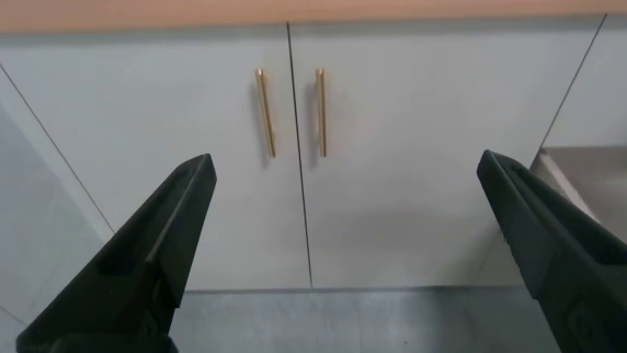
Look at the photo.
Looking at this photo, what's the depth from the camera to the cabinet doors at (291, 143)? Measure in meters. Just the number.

0.598

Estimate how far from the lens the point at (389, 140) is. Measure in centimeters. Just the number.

59.3

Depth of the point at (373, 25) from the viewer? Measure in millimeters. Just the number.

456

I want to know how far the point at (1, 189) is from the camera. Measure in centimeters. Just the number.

55.1

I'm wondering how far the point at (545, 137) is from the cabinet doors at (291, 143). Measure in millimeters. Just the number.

430

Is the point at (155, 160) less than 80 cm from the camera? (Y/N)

Y

